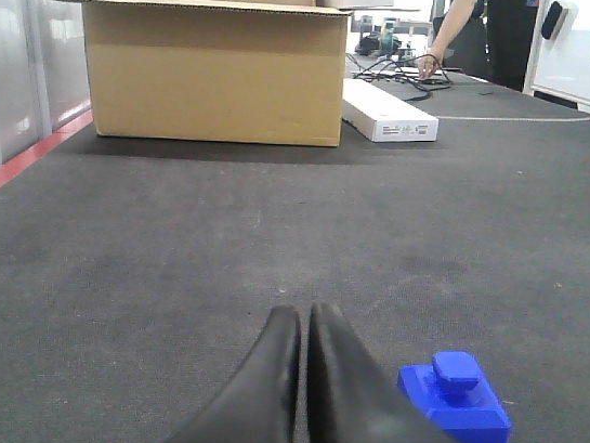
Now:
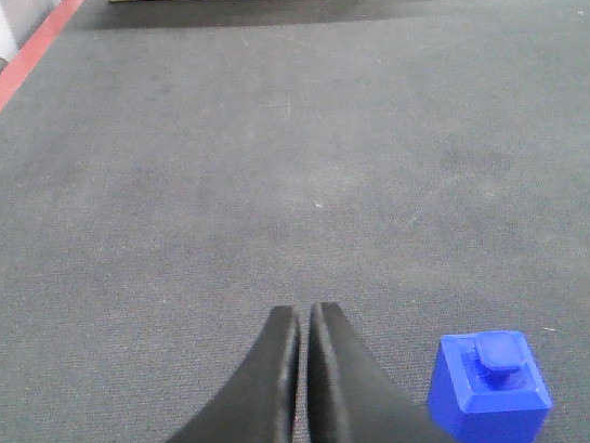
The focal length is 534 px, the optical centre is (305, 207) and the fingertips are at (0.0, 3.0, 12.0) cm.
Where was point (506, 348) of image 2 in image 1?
[461, 364]
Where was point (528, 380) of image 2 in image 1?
[486, 400]
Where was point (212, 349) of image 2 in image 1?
[160, 407]
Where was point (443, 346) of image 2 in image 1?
[402, 375]
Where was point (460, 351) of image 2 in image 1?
[419, 376]
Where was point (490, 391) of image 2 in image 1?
[450, 408]
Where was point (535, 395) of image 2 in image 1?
[494, 414]
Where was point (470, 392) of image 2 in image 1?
[430, 408]
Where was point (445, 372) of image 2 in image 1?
[405, 396]
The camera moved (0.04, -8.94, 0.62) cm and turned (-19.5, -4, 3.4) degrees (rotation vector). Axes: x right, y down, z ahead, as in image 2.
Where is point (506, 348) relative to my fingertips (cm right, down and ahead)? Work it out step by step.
Match in image 1: (461, 364)
Lens distortion: small
Corrected for the turn = (461, 364) rotated by (19.5, 4, -3.4) degrees = (500, 169)
Disparity in y = 169 - 348 = -179 px
Pixels from centre = 169 - 207 = -38 px
Depth = (focal length * move down - pixels from centre * move ahead) / disparity = (534 * (-8.94) - (-38) * 0.62) / (-179) = (-4773.96 - (-23.56)) / (-179) = -4750.4 / (-179) = 26.5 cm
Right of the camera = (x - centre x) * depth / focal length = (506 - 305) * 26.5 / 534 = 10.0 cm
Down from the camera = (y - centre y) * depth / focal length = (348 - 207) * 26.5 / 534 = 7.0 cm
From the fingertips = (right, down, depth) - fingertips = (10.0, 7.0, 26.5) - (0.0, 3.0, 12.0) = (10.0, 4.0, 14.5) cm
If I closed now, would that point be between the fingertips? no
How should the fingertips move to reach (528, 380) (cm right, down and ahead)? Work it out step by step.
Match in image 1: (486, 400)
Lens distortion: small
Corrected for the turn = (486, 400) rotated by (19.5, 4, -3.4) degrees = (523, 201)
Disparity in y = 201 - 380 = -179 px
Pixels from centre = 201 - 207 = -6 px
Depth = (focal length * move down - pixels from centre * move ahead) / disparity = (534 * (-8.94) - (-6) * 0.62) / (-179) = (-4773.96 - (-3.72)) / (-179) = -4770.24 / (-179) = 26.6 cm
Right of the camera = (x - centre x) * depth / focal length = (528 - 305) * 26.6 / 534 = 11.1 cm
Down from the camera = (y - centre y) * depth / focal length = (380 - 207) * 26.6 / 534 = 8.6 cm
From the fingertips = (right, down, depth) - fingertips = (11.1, 8.6, 26.6) - (0.0, 3.0, 12.0) = (11.1, 5.6, 14.6) cm
If I closed now, would that point be between the fingertips? no
